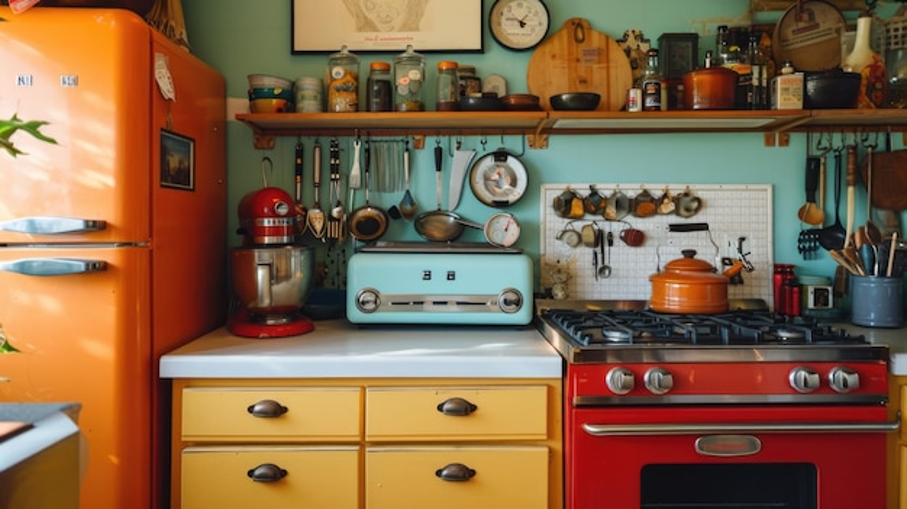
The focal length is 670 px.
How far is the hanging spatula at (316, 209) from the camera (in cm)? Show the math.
Opposite edges: (317, 140), (317, 239)
Physical size ≈ 35.7 cm
Size in the image = 239 - 140 = 99 px
Distance from the camera = focal length · physical size / size in the image = 670 · 35.7 / 99 = 241.6 cm
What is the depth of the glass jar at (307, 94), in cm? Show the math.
Opposite edges: (309, 76), (309, 112)
Physical size ≈ 12.3 cm
Size in the image = 112 - 76 = 36 px
Distance from the camera = focal length · physical size / size in the image = 670 · 12.3 / 36 = 228.9 cm
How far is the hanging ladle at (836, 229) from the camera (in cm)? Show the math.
Opposite edges: (835, 150), (835, 250)
Physical size ≈ 36.0 cm
Size in the image = 250 - 150 = 100 px
Distance from the camera = focal length · physical size / size in the image = 670 · 36.0 / 100 = 241.2 cm
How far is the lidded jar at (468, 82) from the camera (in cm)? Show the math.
Opposite edges: (467, 64), (467, 95)
Physical size ≈ 10.7 cm
Size in the image = 95 - 64 = 31 px
Distance from the camera = focal length · physical size / size in the image = 670 · 10.7 / 31 = 231.3 cm
